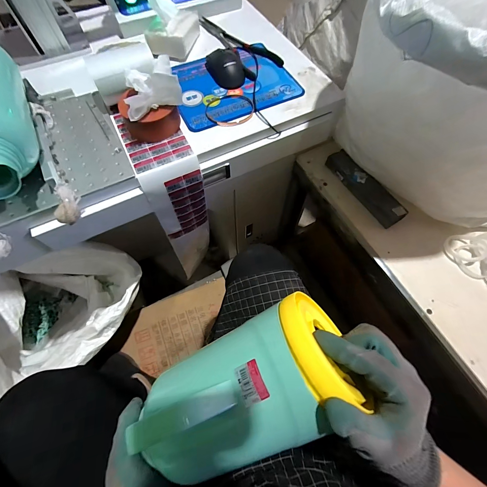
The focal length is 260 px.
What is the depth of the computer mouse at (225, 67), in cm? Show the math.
Edges: (225, 49), (225, 89)
True size across the view: about 8.7 cm
Size in pixels = 89 - 49 = 40 px
Depth = focal length * true size / size in pixels = 260 * 8.7 / 40 = 56.5 cm
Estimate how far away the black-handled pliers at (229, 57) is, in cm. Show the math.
Edges: (199, 22), (284, 63)
True size across the view: about 22.0 cm
Size in pixels = sqrt((284 - 199)^2 + (63 - 22)^2) = 94 px
Depth = focal length * true size / size in pixels = 260 * 22.0 / 94 = 60.9 cm
